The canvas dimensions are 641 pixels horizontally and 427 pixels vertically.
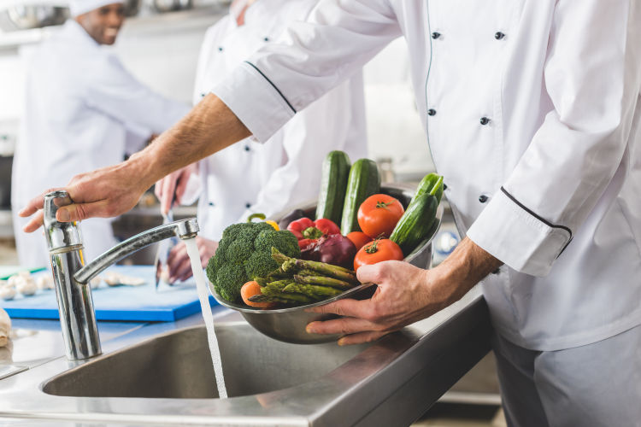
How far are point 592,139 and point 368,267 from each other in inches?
13.3

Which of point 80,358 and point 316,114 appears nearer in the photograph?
point 80,358

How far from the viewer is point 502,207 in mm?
887

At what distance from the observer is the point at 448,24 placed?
1.08 m

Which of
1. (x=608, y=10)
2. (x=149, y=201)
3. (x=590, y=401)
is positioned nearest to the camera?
(x=608, y=10)

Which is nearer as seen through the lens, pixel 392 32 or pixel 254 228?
pixel 254 228

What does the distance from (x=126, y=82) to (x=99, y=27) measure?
35cm

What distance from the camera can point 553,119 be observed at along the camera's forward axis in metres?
0.89

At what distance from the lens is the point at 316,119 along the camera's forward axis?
5.88 ft

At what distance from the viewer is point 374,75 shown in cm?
371

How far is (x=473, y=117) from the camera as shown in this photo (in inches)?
41.9

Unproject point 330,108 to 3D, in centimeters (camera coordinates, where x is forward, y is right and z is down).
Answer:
(185, 3, -30)

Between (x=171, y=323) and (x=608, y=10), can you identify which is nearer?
(x=608, y=10)

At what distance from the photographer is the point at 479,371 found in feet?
8.18

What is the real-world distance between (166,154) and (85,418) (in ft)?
1.83

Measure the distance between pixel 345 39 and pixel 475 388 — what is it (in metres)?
1.72

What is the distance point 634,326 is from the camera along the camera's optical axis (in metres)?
0.98

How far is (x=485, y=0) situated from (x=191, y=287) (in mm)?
852

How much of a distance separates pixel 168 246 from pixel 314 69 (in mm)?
496

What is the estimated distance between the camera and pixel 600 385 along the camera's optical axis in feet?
3.28

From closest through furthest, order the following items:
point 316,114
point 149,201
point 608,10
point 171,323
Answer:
point 608,10 → point 171,323 → point 316,114 → point 149,201

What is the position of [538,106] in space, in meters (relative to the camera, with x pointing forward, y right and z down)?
(1.01, 0.34, -0.17)

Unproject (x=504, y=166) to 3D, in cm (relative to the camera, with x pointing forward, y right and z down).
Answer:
(105, 30, -8)
